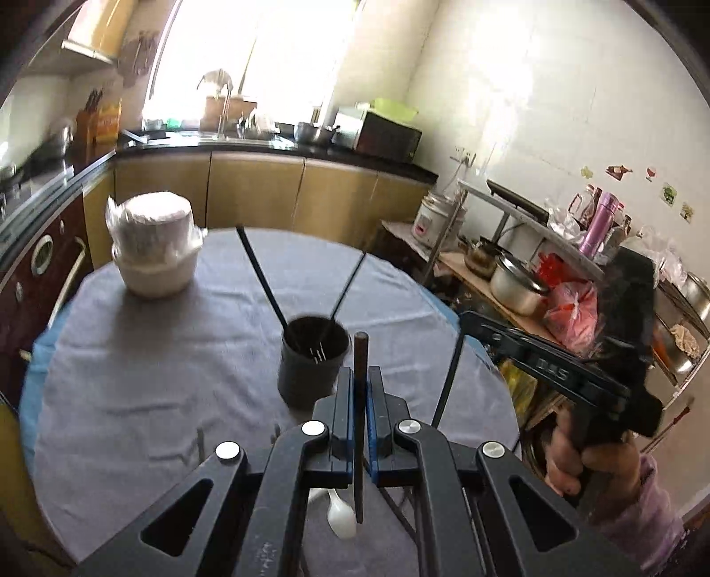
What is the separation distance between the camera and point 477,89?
3.664 ft

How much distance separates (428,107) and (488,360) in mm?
1727

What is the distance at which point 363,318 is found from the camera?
0.528m

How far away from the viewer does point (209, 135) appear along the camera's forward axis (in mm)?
1041

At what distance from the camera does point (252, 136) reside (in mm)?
1086

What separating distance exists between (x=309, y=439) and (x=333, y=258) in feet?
2.081

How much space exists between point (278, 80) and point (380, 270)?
58.15 inches

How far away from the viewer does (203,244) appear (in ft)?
1.874

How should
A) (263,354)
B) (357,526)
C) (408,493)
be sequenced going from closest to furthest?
(357,526), (408,493), (263,354)

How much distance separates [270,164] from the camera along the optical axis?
1.022m

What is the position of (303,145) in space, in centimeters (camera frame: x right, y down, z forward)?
(-26.3, -81.6, 121.0)

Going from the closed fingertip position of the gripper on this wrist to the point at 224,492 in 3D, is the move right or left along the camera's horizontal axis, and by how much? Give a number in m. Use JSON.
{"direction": "left", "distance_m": 0.031}

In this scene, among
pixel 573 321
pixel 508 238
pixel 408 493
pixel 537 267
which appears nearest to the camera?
pixel 408 493

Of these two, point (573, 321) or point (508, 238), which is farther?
point (508, 238)

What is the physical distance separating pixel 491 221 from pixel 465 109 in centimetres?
74.1

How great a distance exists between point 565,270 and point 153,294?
1.367 metres

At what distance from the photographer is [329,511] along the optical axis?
234mm

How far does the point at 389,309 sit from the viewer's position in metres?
0.578

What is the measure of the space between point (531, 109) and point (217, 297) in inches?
62.69

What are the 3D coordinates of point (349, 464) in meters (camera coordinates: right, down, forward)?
(-0.001, 0.046, 0.069)

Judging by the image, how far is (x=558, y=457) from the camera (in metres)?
0.136

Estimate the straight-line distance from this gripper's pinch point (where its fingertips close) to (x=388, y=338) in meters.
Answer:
0.379

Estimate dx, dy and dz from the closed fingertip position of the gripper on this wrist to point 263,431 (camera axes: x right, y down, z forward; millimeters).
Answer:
(-111, 119, 165)

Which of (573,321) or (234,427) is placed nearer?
(234,427)

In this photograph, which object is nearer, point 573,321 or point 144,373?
point 144,373

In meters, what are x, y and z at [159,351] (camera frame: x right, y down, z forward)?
(-0.287, 0.068, 0.324)

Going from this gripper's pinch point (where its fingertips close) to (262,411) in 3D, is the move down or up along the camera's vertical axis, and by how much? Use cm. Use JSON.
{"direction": "down", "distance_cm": 10.1}
